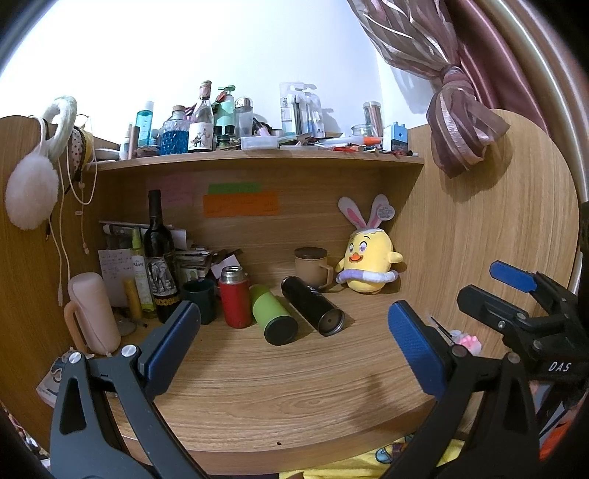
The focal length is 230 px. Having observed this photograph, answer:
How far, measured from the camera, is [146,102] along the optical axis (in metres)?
0.390

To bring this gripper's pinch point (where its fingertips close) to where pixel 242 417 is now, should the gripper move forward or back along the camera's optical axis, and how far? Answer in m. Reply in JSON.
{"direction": "forward", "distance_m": 0.095}

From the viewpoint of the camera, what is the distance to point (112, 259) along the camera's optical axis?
399mm

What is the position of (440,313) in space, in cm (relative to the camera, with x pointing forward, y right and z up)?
(42.1, 33.6, -17.2)

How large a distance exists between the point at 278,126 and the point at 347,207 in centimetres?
30.9

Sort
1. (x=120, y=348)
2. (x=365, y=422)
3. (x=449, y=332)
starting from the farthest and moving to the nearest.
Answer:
(x=449, y=332) > (x=120, y=348) > (x=365, y=422)

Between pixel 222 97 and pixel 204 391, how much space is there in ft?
2.060

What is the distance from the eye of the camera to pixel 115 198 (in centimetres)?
46.4

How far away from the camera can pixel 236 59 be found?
0.516 meters

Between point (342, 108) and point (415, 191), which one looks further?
point (342, 108)

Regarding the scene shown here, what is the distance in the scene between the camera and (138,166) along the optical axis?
0.349 meters

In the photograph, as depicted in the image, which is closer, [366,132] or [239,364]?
[239,364]

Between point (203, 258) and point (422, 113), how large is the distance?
0.684m

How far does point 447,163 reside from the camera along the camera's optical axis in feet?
1.010

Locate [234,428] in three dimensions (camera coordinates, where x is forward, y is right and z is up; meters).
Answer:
(0.206, -0.077, -0.242)

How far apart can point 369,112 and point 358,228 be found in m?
0.353

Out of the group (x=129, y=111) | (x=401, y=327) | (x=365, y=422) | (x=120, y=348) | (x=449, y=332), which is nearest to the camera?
(x=401, y=327)

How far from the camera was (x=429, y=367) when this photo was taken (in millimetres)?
64

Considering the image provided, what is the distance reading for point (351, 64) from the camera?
1.931 feet

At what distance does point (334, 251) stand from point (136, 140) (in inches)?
24.37

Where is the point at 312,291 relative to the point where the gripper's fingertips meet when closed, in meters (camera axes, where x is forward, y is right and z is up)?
(0.362, 0.042, -0.082)

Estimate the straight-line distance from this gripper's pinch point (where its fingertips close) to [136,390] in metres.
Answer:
0.099

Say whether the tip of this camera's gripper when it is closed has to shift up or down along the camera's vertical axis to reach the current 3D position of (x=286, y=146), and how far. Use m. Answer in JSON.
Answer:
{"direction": "up", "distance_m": 0.212}

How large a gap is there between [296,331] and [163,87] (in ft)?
2.467

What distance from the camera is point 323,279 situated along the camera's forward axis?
59.3 centimetres

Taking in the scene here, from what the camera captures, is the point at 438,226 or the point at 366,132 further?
the point at 366,132

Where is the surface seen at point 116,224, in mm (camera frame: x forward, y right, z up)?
(407, -415, 34)
